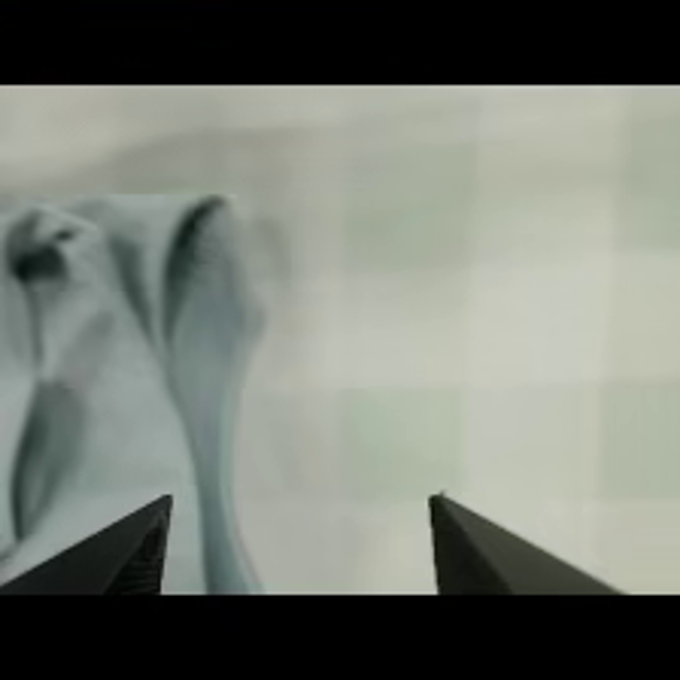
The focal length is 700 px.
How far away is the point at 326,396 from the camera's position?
9.78 inches

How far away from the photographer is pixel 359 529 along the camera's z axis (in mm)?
251

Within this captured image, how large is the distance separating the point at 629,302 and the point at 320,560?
5.45 inches

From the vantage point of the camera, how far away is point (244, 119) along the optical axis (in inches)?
9.81

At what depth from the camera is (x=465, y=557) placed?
0.167 meters

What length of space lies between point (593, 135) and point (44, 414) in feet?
0.728

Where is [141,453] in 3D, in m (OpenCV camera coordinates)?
(-0.060, 0.030, 0.272)

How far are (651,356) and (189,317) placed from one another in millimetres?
160

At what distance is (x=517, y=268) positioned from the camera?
0.233 metres

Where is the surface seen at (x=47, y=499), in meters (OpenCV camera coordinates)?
(-0.101, 0.049, 0.282)

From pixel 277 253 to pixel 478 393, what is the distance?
87 millimetres

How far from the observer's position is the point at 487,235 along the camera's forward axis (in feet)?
0.768

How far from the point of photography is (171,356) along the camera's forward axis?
10.41 inches

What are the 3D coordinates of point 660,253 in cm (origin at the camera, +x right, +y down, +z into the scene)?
(11.6, -4.0, 22.3)

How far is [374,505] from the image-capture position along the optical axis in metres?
0.249

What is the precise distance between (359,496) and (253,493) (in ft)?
0.136

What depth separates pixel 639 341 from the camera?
0.226 m

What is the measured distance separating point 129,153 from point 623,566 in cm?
22.7
